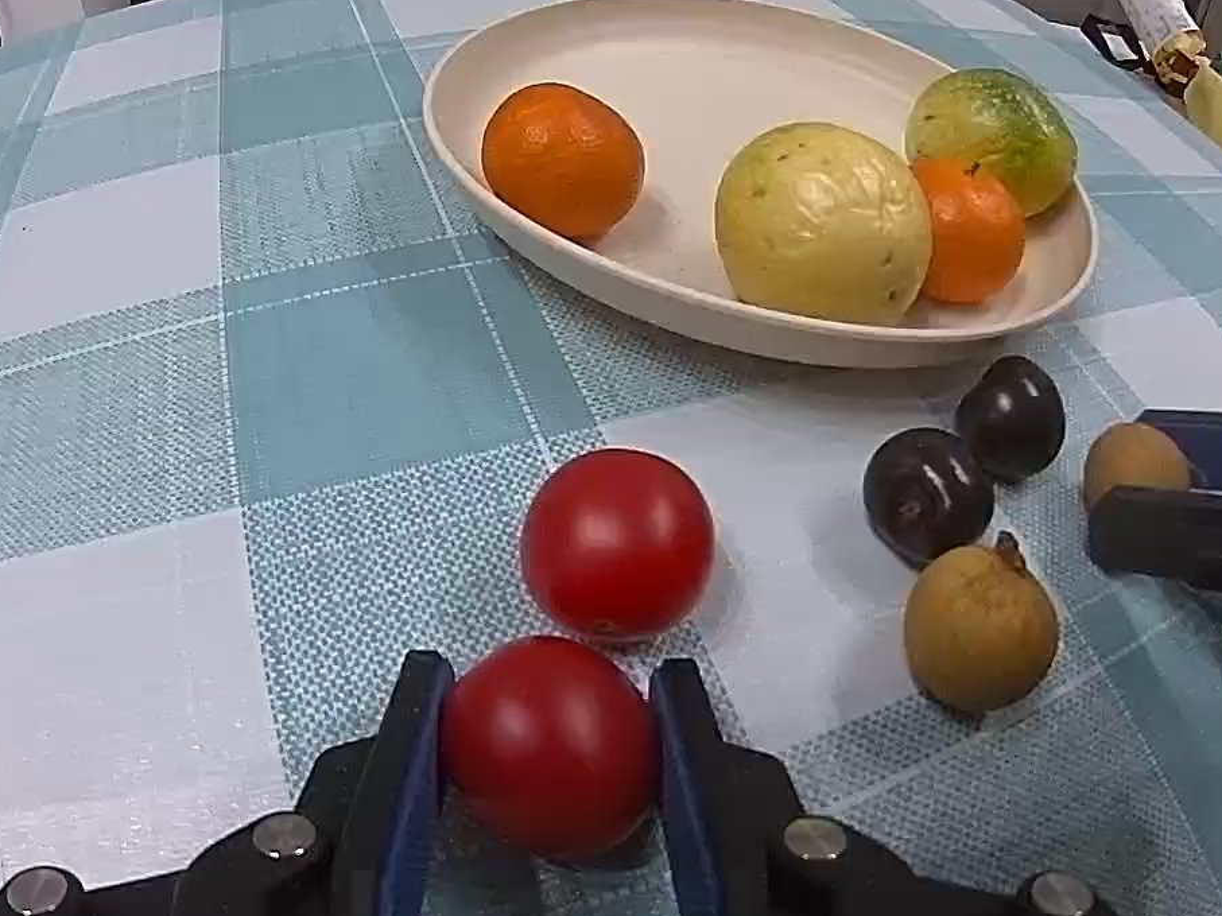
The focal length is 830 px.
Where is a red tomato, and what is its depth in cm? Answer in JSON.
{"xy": [546, 736], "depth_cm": 9.9}
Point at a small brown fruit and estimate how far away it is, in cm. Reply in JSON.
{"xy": [980, 627], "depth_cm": 11.8}
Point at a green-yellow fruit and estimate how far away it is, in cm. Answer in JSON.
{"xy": [823, 225], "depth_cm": 15.0}
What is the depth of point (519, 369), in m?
0.180
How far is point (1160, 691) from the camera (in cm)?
13.2
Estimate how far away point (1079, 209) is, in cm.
19.8
